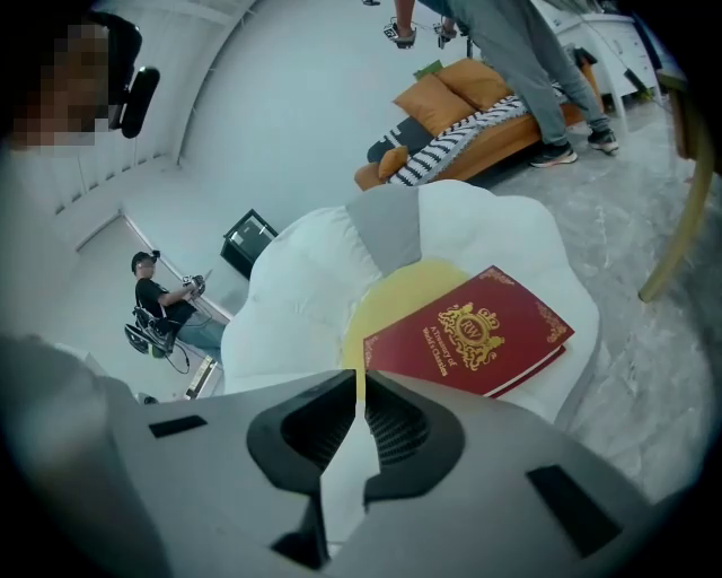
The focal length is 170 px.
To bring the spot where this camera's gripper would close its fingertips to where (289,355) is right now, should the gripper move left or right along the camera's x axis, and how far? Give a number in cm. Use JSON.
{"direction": "left", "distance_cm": 17.0}

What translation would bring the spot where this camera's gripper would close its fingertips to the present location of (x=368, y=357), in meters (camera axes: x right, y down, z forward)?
(0.019, 0.072, 0.174)

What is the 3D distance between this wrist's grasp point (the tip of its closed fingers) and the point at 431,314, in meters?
0.202

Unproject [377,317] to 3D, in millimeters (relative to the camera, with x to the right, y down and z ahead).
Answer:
(39, 82, 415)

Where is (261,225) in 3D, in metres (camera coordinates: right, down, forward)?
(-0.982, -0.584, 1.477)

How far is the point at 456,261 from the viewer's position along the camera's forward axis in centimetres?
36.5

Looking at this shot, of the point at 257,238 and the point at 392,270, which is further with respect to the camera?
the point at 257,238

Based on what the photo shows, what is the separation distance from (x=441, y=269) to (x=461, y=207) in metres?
0.169

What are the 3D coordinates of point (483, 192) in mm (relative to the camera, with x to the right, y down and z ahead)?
(312, -237, 350)

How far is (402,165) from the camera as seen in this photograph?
907 mm

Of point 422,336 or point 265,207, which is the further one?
point 265,207

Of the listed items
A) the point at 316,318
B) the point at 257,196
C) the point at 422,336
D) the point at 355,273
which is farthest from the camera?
the point at 257,196

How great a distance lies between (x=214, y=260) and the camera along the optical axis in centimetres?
162.3

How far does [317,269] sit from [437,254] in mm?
355

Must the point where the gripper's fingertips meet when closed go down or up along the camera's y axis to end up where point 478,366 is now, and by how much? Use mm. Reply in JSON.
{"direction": "down", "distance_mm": 45}

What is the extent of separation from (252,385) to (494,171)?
61.54 inches

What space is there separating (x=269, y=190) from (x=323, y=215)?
1611 millimetres

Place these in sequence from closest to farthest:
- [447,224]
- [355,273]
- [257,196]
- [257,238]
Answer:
[447,224] < [355,273] < [257,238] < [257,196]

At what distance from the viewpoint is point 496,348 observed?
0.168 meters

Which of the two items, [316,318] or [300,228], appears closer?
[316,318]

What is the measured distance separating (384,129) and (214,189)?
2172 mm

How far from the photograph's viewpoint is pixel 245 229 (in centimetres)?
139.8

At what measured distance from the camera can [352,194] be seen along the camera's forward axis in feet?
5.234

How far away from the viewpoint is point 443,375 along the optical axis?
0.188m

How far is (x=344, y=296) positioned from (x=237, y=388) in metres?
0.379

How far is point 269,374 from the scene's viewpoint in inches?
13.03

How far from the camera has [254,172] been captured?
1487 millimetres
